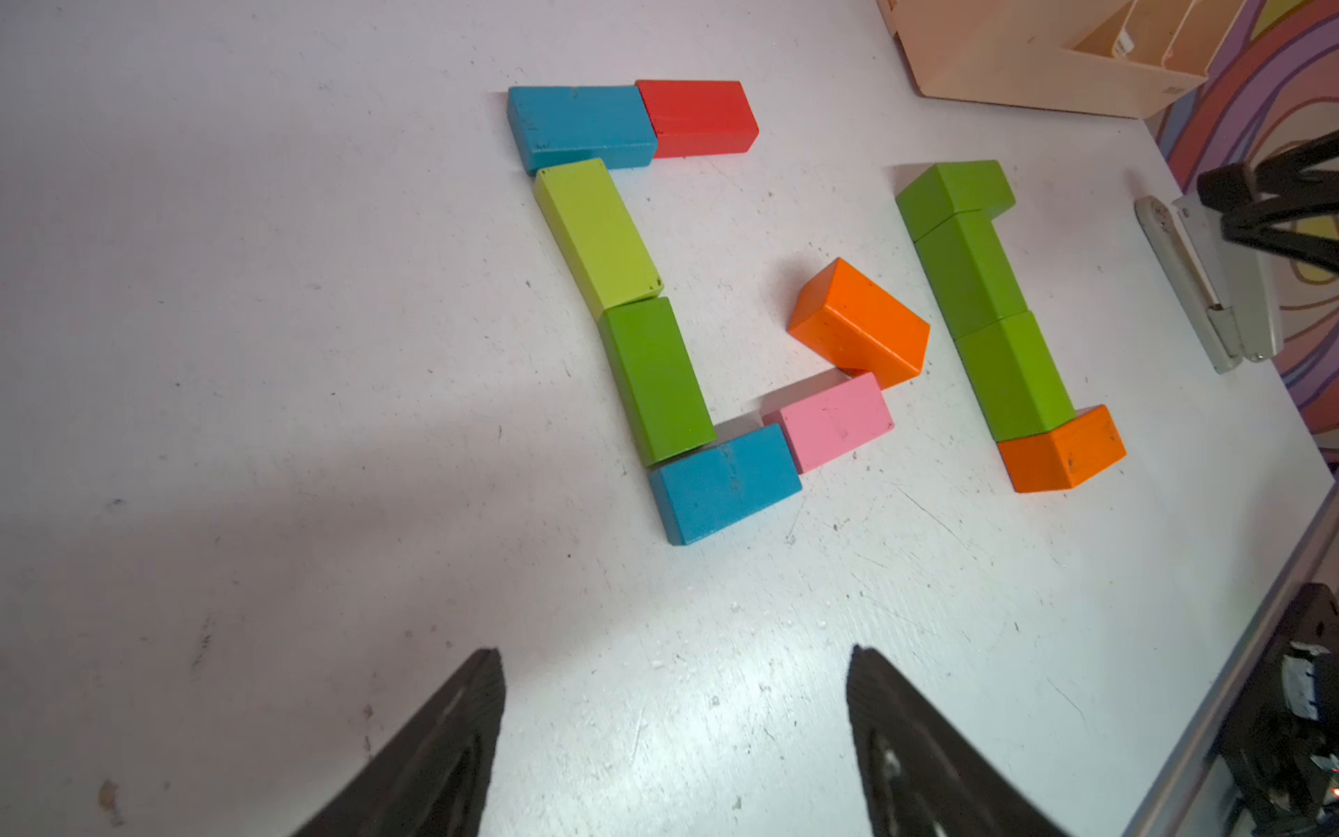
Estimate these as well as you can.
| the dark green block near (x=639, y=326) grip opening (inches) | 1.2 |
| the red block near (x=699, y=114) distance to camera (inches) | 8.9 |
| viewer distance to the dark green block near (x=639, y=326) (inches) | 7.4 |
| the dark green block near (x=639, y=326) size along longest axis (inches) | 2.4 |
